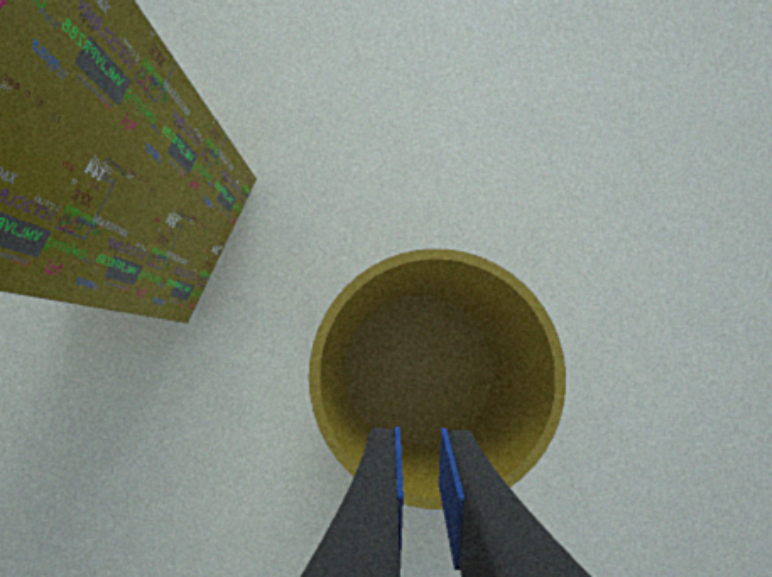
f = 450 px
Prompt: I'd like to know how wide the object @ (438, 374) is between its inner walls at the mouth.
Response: around 0.086 m

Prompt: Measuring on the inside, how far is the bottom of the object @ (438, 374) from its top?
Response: around 0.077 m

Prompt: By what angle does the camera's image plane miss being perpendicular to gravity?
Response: around 9 deg

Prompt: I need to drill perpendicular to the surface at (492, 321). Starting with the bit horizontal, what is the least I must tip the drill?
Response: around 3 deg

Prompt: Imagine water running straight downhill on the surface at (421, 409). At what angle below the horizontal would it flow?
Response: around 0 deg

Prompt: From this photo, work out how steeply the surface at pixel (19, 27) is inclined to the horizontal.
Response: around 90 deg

